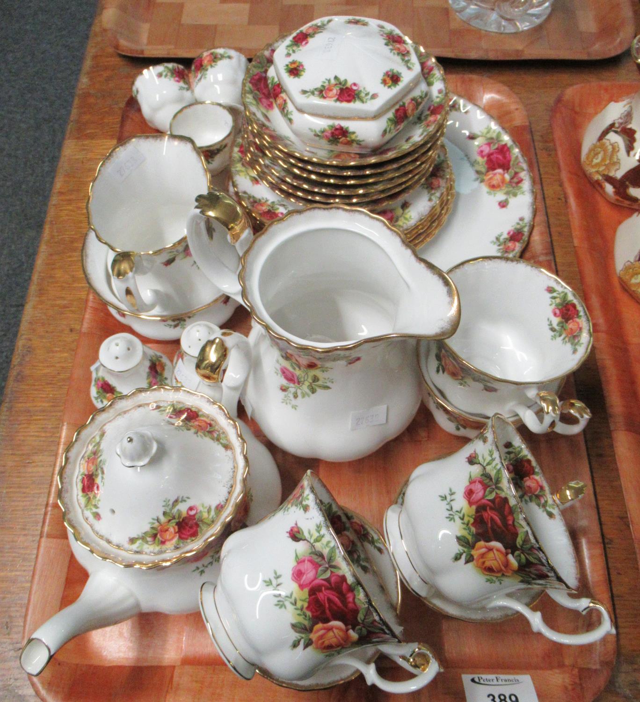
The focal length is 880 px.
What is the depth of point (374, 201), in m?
0.59
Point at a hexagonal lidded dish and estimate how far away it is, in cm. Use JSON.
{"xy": [347, 81], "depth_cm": 55.6}
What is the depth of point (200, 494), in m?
0.48
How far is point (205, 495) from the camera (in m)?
0.49
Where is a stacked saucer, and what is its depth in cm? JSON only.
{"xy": [345, 126], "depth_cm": 55.4}
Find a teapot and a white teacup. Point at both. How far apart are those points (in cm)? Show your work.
Teapot: pixel (153, 508), depth ≈ 47.4 cm
White teacup: pixel (306, 599), depth ≈ 44.6 cm
Gap in the image plane ≈ 9.2 cm
Depth gap = 47.4 - 44.6 = 2.8 cm
Total distance = √(gap in the image plane² + depth gap²) = √(9.2² + 2.8²) = 9.6 cm
